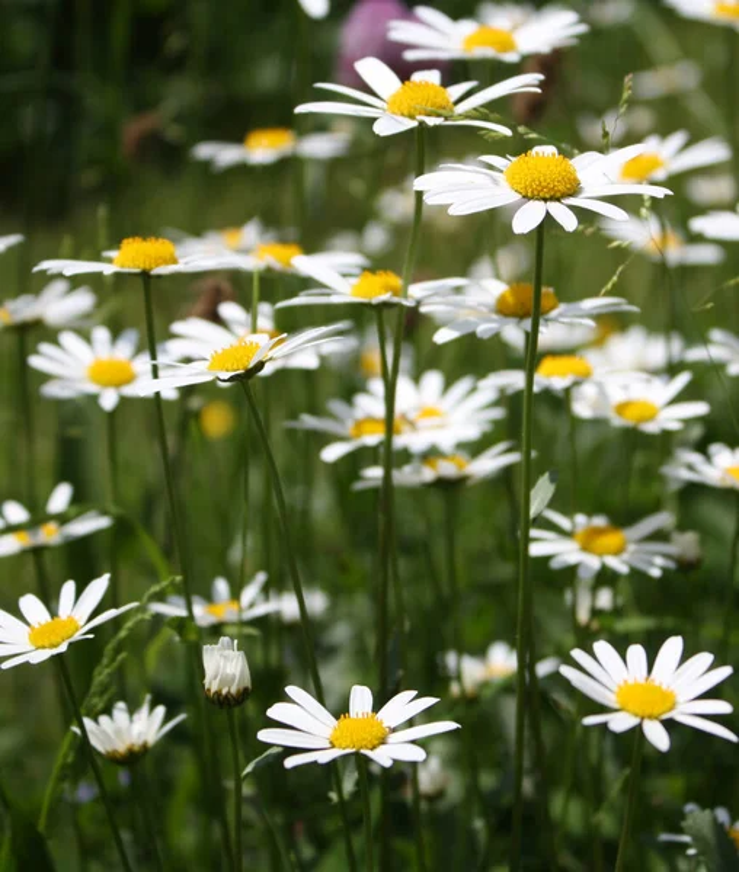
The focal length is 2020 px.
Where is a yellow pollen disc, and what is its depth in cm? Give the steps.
Pixel: (543, 176)
Edge pixels: (505, 172), (579, 180)
Apparent size = sqrt((579 - 505)^2 + (180 - 172)^2) = 74 px
Actual size ≈ 1.6 cm
Depth = focal length * actual size / apparent size = 2020 * 1.6 / 74 = 43.7 cm
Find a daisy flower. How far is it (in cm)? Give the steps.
Pixel: (537, 186)
Edge pixels: (418, 189), (671, 192)
Apparent size = sqrt((671 - 418)^2 + (192 - 189)^2) = 253 px
Actual size ≈ 5.4 cm
Depth = focal length * actual size / apparent size = 2020 * 5.4 / 253 = 43.1 cm
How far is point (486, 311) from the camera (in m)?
0.500
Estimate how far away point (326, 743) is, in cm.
39.6
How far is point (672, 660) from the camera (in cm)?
41.8
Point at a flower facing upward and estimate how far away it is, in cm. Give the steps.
Pixel: (352, 728)
Edge pixels: (256, 734), (458, 727)
Apparent size = sqrt((458 - 256)^2 + (734 - 727)^2) = 202 px
Actual size ≈ 4.0 cm
Depth = focal length * actual size / apparent size = 2020 * 4.0 / 202 = 40.0 cm
